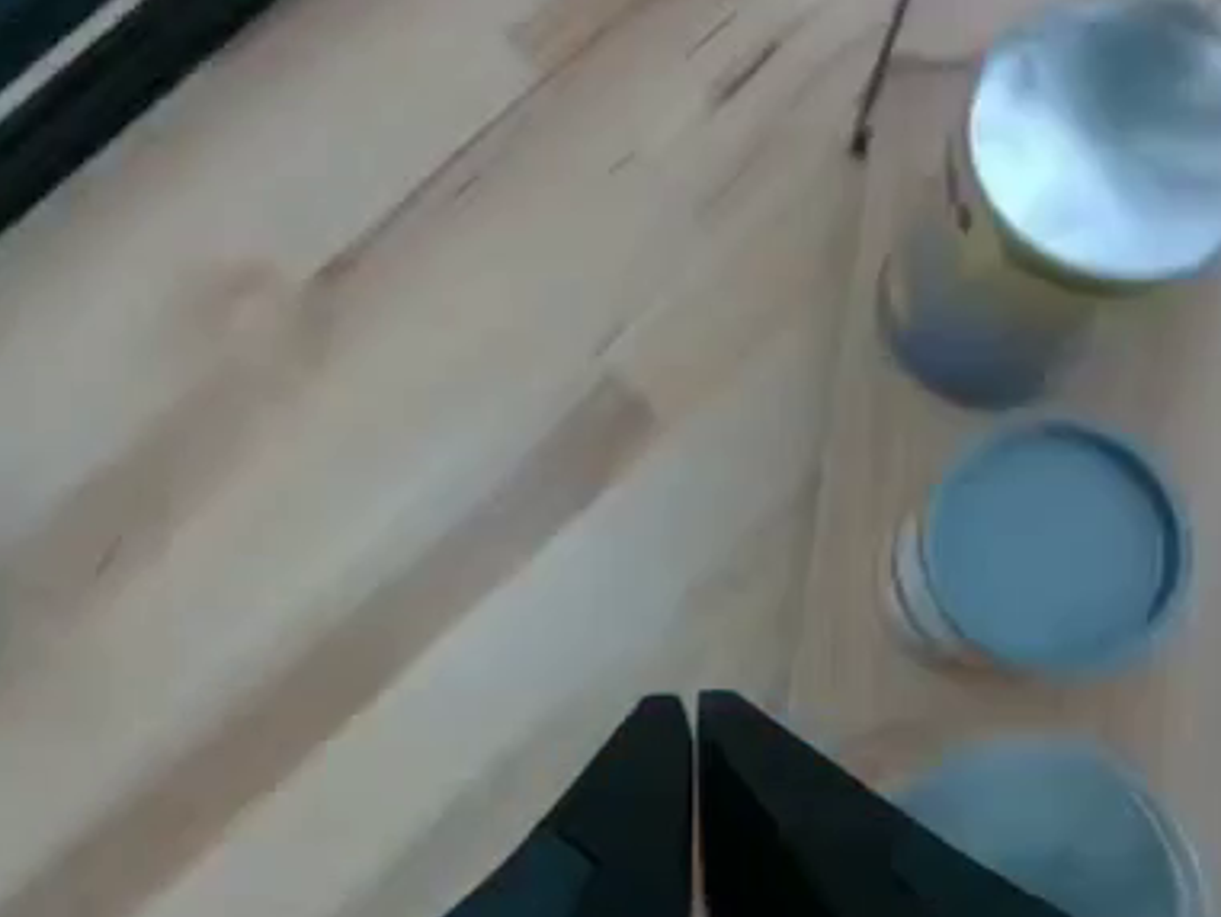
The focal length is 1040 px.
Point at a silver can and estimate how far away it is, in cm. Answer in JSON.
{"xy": [1107, 181], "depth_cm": 22.4}
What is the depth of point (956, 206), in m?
0.240
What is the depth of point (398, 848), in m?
0.351
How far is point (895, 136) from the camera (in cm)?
32.8
